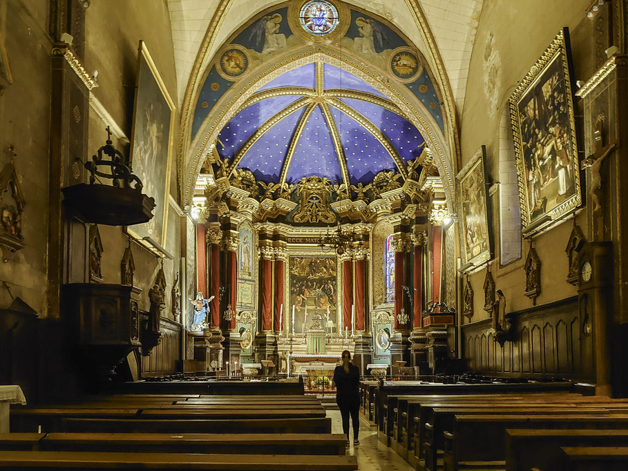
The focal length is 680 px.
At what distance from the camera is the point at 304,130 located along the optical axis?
23.5m

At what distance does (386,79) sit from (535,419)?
14.1 m

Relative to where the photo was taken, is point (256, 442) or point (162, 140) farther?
point (162, 140)

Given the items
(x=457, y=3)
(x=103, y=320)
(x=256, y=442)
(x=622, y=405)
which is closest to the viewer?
(x=256, y=442)

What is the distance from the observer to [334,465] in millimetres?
2902

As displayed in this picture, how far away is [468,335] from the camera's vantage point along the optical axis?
51.6ft

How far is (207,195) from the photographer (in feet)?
68.9

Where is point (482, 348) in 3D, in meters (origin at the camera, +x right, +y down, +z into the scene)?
(3.58, 2.40, 14.47)

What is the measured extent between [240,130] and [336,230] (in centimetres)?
539

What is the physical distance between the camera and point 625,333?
26.7 ft

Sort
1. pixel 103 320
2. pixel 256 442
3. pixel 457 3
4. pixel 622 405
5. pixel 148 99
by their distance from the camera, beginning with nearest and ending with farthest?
pixel 256 442 < pixel 622 405 < pixel 103 320 < pixel 148 99 < pixel 457 3

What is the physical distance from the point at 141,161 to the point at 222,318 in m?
11.1

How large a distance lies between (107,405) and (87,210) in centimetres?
286

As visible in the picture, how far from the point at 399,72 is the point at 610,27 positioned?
9103mm

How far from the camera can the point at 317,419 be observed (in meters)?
4.61

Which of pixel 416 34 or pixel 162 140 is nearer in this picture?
pixel 162 140

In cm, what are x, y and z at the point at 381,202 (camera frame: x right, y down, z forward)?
(232, -115, 2334)

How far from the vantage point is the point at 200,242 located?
2058cm

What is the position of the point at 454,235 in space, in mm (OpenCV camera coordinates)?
(3590, 9, 17358)

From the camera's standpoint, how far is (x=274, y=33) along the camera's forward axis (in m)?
17.5

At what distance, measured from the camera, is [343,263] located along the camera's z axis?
984 inches

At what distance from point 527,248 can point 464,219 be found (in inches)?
161

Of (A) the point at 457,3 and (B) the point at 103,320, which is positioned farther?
(A) the point at 457,3
